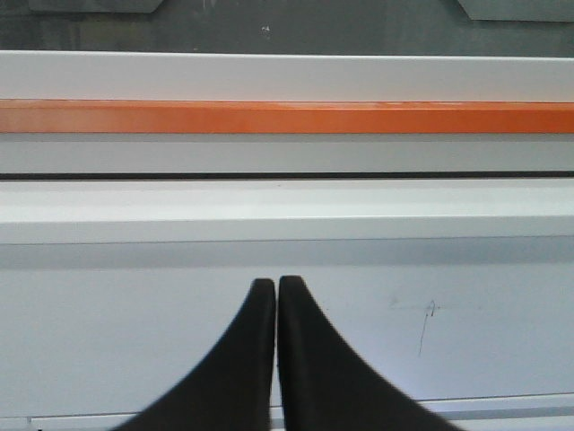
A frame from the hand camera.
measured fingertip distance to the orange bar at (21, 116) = 12 in
